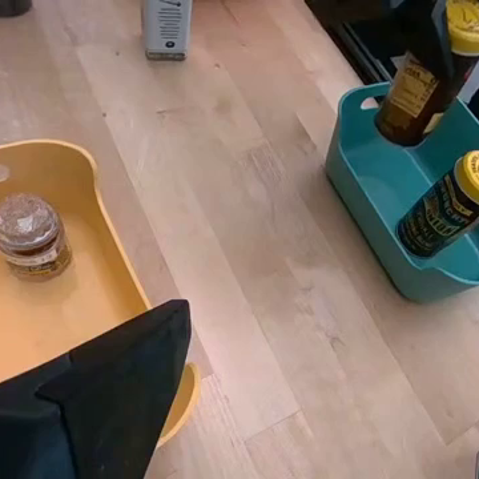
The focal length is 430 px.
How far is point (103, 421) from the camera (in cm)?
6.8
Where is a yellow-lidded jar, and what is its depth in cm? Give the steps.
Pixel: (475, 188)
Opposite edges: (435, 185), (475, 226)
Apparent size = sqrt((475 - 435)^2 + (226 - 185)^2) = 57 px
Actual size ≈ 4.7 cm
Depth = focal length * actual size / apparent size = 430 * 4.7 / 57 = 35.5 cm
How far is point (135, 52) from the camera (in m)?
0.441
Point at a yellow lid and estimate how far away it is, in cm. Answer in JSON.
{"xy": [473, 27], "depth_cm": 28.2}
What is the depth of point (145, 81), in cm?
42.7
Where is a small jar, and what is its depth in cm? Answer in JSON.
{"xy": [29, 234], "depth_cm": 26.3}
